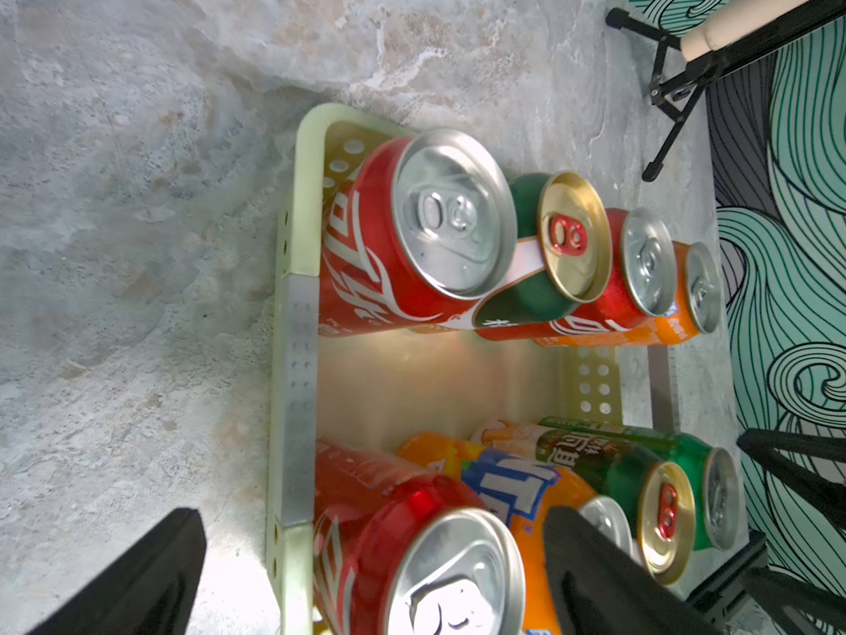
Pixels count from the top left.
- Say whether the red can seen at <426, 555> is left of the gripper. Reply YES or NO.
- NO.
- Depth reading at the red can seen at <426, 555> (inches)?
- 4.1 inches.
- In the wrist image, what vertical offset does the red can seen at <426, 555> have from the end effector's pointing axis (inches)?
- Down by 0.6 inches.
